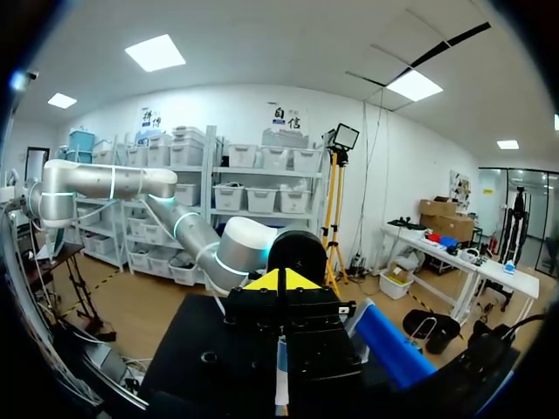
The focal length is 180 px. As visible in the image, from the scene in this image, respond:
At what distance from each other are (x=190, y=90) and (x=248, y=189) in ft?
6.02

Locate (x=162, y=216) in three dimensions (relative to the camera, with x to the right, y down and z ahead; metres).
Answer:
(-0.349, 0.034, 0.452)

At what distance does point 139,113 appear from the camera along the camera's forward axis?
1.93 metres

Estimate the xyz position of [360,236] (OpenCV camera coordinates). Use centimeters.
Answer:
(113.2, 46.9, 252.2)

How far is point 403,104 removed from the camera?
6.744 ft

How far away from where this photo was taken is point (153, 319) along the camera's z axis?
44.53 inches

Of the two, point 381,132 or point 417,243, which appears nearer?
point 417,243

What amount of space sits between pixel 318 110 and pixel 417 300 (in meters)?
2.83

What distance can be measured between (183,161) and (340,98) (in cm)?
224.9

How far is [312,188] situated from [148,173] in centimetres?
190.0

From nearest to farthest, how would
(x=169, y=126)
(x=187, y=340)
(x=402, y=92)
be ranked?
(x=187, y=340) < (x=402, y=92) < (x=169, y=126)

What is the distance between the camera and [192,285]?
1691 millimetres

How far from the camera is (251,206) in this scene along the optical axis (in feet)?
5.69

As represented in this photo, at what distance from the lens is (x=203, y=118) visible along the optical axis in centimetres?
210.6

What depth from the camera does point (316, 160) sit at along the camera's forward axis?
1.80 m

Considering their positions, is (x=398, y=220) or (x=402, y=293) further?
(x=398, y=220)

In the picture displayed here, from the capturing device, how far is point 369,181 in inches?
97.00

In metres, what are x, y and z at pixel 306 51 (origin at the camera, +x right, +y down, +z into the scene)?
(0.232, -1.557, 1.383)

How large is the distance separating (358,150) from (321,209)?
118.3cm

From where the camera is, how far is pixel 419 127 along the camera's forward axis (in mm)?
2508

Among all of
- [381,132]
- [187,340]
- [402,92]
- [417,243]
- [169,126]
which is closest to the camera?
[187,340]

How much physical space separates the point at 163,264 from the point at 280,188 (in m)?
1.56

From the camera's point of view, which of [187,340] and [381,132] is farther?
[381,132]
